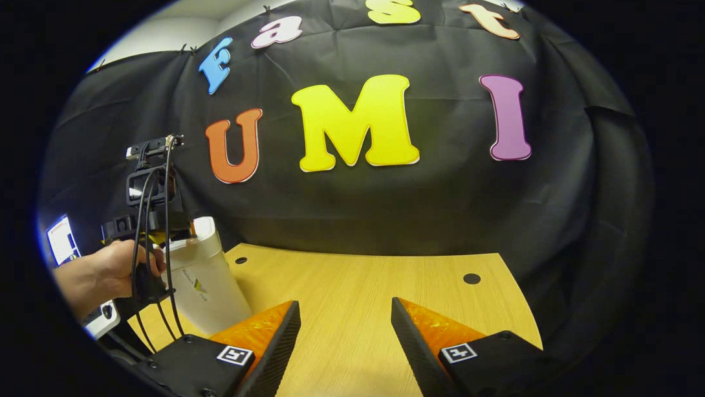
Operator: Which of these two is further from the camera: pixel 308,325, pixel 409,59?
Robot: pixel 409,59
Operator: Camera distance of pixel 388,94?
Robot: 514mm
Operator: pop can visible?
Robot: no
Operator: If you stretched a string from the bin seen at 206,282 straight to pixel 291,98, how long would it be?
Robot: 621mm
